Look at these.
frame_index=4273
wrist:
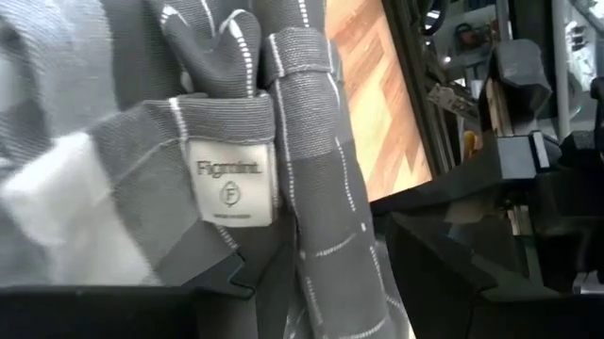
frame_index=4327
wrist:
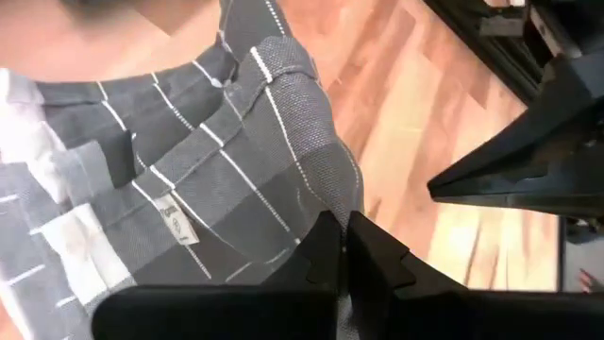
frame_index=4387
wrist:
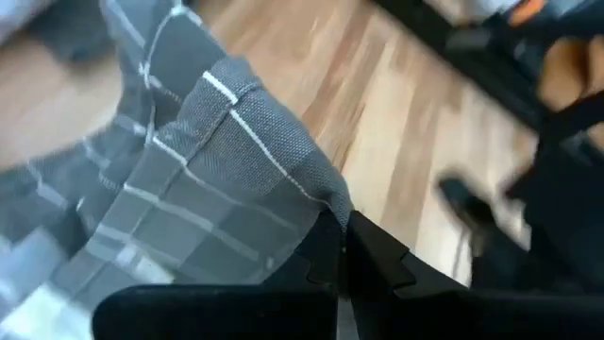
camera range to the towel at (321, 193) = 10.2 cm.
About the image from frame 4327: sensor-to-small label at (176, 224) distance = 16.1 cm.
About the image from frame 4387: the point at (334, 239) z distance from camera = 7.9 cm.
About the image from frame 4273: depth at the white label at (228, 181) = 9.7 cm.
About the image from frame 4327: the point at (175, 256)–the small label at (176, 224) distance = 1.6 cm.
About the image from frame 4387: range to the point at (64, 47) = 20.6 cm.
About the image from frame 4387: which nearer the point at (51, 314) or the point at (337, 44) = The point at (51, 314).
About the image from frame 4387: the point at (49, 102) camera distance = 19.6 cm.
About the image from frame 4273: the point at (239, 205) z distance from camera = 9.9 cm.
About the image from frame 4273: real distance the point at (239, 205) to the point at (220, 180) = 1.0 cm.
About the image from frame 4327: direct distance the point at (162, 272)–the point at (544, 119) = 19.7 cm.
